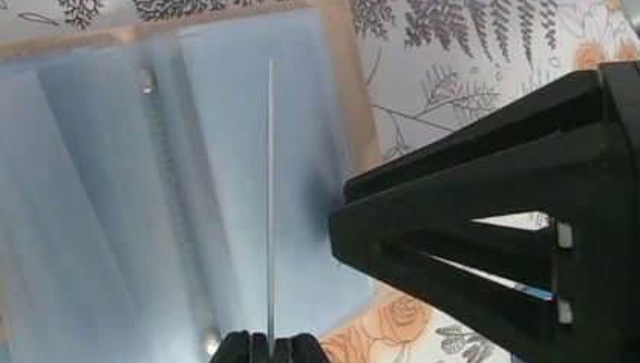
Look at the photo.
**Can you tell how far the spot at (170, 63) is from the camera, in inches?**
6 in

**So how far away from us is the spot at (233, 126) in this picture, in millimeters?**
178 mm

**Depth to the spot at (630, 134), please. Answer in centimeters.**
15 cm

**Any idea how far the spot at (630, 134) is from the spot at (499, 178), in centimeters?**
3 cm

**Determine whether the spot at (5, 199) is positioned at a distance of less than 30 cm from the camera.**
yes

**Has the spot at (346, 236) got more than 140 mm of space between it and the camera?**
yes

